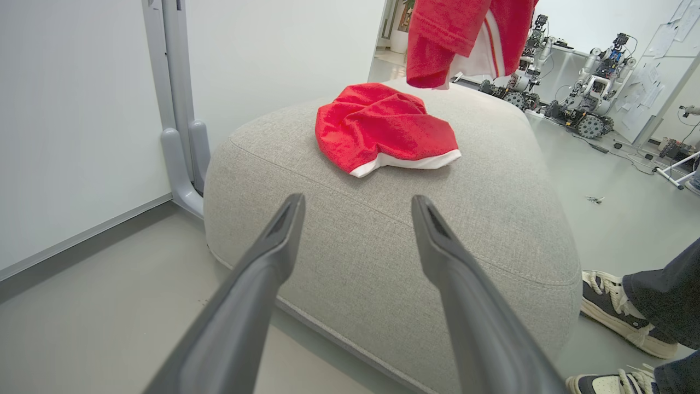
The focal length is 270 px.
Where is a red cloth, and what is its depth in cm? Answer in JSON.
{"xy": [378, 130], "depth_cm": 34.5}
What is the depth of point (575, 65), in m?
2.800
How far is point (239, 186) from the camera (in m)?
0.393
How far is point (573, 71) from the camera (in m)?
2.824
